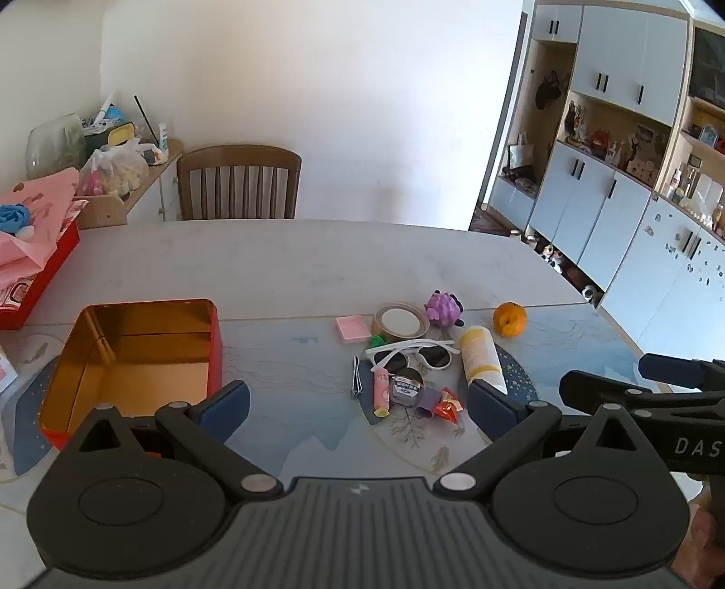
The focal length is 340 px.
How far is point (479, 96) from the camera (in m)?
1.162
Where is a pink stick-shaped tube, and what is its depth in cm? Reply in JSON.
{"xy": [382, 392], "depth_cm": 35.9}
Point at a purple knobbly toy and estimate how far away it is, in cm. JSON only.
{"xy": [443, 308], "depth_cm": 45.4}
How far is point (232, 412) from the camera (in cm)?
11.3
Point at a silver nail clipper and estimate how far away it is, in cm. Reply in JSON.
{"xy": [356, 383], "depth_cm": 37.8}
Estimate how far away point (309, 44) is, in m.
0.922
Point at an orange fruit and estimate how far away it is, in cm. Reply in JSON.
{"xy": [510, 319], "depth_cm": 45.9}
